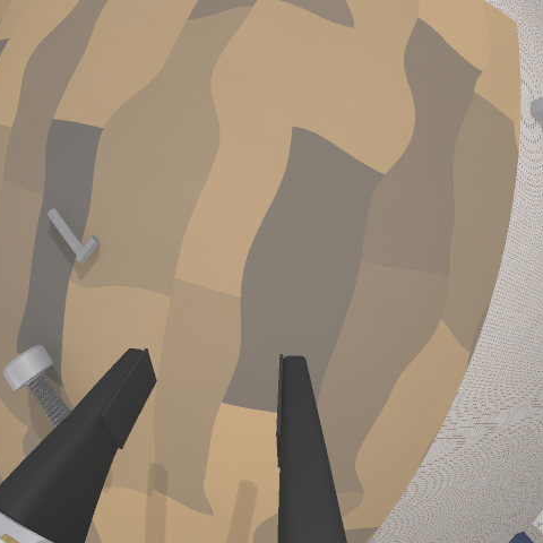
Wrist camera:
My fingers reach the bolt at (39, 385) once I move 0.107 m left, 0.032 m down and 0.008 m forward.
In the photo, the hex key at (72, 239) is found to the left of the gripper.
The end effector reaches the surface at (466, 144) with its fingertips after moving 0.123 m right, 0.081 m up and 0.076 m forward.
